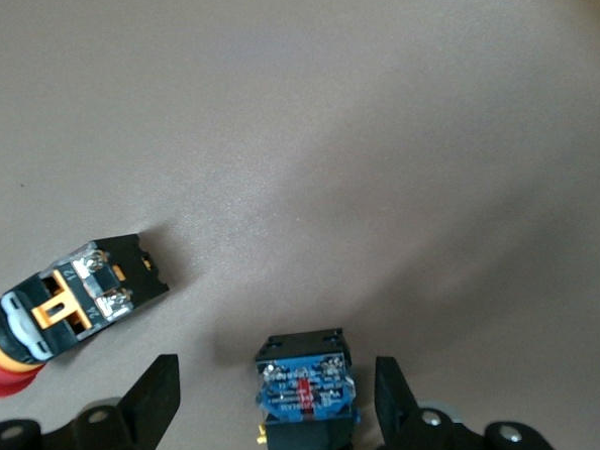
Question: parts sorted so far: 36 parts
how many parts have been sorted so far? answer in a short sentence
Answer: 36 parts have been sorted so far.

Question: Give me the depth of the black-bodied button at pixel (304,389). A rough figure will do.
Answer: approx. 5 inches

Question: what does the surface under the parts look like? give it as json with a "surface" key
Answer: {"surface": "plain, smooth grey"}

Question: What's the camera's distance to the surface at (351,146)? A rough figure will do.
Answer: approx. 6 inches

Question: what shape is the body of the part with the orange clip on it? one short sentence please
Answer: it's boxy, roughly a rectangular block.

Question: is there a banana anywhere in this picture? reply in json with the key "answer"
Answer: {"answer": "no"}

